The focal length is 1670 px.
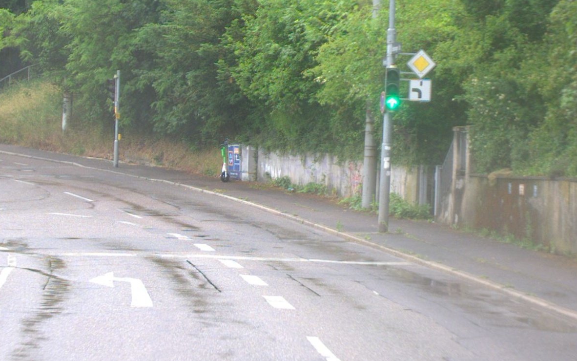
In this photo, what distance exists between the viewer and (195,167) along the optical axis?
2262 inches

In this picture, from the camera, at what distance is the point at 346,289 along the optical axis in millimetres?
22943

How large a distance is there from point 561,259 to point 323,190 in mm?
18165

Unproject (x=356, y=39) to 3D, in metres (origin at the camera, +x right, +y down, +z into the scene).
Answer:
(1.73, -3.55, 42.72)

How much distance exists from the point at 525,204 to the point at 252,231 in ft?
23.7

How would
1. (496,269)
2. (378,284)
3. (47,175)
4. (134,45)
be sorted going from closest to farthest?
(378,284), (496,269), (47,175), (134,45)

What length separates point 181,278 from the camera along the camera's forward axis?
23.6 m

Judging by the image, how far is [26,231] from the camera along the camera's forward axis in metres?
33.6

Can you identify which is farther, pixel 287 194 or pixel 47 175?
pixel 47 175

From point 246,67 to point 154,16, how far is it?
8944 millimetres

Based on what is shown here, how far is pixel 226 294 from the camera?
20993 millimetres

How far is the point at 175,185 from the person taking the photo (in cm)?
5151

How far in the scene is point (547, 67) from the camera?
31.0m

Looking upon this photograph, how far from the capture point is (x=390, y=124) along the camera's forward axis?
129 ft

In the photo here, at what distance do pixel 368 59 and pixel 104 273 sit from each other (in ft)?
50.6

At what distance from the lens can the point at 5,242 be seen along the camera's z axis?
30719 millimetres

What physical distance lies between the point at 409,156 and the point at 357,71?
3357mm

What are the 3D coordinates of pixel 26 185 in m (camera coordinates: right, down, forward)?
(-7.85, 0.14, 49.83)

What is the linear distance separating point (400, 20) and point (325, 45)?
696 centimetres

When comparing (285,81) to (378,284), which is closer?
(378,284)

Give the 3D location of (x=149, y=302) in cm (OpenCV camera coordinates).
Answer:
(-164, 143, 1978)

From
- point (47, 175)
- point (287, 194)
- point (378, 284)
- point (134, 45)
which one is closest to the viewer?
point (378, 284)

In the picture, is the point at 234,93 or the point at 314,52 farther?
the point at 234,93
